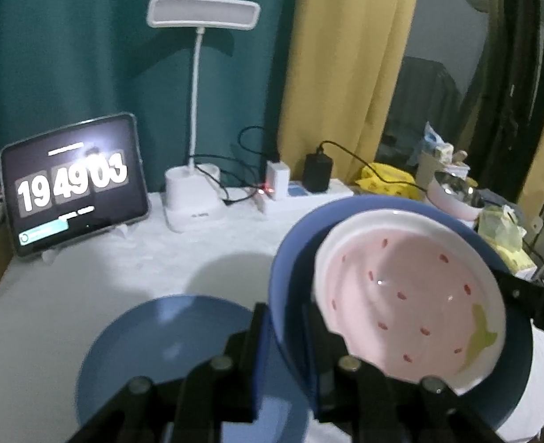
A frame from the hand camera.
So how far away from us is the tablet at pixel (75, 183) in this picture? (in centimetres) 33.5 cm
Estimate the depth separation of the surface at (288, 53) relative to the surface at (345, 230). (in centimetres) 27.9 cm
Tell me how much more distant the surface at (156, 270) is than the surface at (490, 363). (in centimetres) 24.4 cm
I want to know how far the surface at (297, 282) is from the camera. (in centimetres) 13.9 cm
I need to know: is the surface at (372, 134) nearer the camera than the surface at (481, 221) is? No
